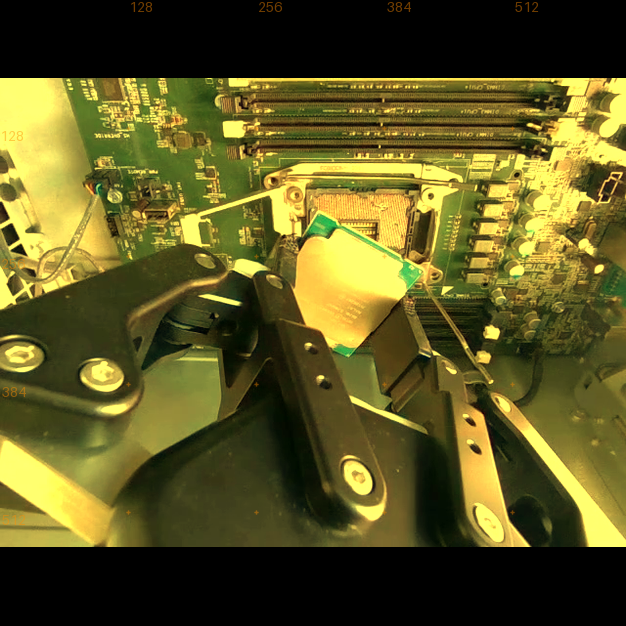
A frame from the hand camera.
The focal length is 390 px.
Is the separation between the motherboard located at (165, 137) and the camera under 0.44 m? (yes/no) yes
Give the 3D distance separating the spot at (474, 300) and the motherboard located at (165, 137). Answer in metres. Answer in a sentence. I get 0.198 m.
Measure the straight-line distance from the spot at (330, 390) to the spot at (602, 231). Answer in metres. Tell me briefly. ~0.216 m
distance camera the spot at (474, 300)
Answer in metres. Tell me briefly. Approximately 0.241 m.
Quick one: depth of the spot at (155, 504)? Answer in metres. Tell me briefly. 0.051 m.
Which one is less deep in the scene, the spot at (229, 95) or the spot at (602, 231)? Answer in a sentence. The spot at (229, 95) is nearer the lens.
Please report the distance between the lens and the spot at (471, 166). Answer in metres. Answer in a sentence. The spot at (471, 166) sits about 0.195 m away.
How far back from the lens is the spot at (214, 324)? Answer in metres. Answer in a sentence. It's roughly 0.106 m from the lens.
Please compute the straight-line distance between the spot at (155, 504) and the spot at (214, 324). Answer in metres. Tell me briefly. About 0.060 m apart.
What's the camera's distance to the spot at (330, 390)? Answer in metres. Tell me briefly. 0.077 m, roughly.
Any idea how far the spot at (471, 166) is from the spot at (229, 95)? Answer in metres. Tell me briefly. Just about 0.122 m.
